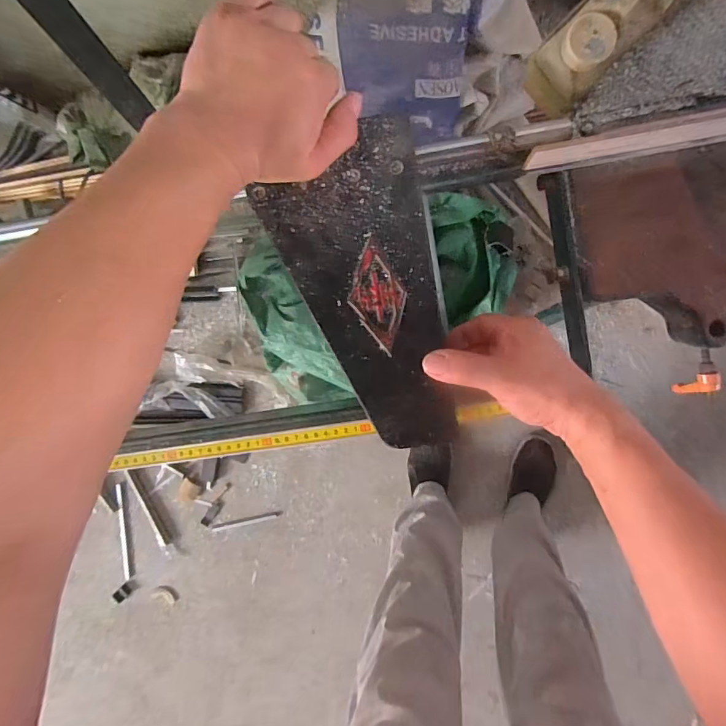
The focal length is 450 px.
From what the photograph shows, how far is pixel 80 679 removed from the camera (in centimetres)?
145.1

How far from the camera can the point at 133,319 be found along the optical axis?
24.3 centimetres

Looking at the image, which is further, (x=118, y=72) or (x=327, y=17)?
(x=327, y=17)

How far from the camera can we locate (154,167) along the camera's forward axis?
260mm

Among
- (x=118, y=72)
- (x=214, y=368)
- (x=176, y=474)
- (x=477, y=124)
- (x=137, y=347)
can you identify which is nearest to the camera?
(x=137, y=347)

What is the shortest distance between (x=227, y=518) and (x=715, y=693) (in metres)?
1.199

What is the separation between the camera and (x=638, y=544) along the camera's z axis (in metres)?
0.300

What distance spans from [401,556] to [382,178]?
0.797m

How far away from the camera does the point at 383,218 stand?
35.6 centimetres

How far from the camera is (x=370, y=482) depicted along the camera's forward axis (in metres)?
1.200

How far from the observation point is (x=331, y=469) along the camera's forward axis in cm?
122.6

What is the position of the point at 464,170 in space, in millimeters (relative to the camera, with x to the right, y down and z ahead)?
(97, -183, 407)

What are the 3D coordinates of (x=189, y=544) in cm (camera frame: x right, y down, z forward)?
(-46.2, 48.3, 133.0)

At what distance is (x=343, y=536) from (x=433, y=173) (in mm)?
1042

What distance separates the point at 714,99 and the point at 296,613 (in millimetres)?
1400

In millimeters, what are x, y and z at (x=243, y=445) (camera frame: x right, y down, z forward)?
(-116, 80, 476)

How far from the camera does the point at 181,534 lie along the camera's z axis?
1.327m

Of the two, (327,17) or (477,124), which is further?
(477,124)

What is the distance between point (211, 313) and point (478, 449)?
78.3 centimetres

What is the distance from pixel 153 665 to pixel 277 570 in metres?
0.462

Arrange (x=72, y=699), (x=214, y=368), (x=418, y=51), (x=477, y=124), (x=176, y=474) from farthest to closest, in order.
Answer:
(x=72, y=699) > (x=176, y=474) > (x=214, y=368) > (x=477, y=124) > (x=418, y=51)

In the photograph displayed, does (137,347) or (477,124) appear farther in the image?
(477,124)

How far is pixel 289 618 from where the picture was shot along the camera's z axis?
4.344 feet
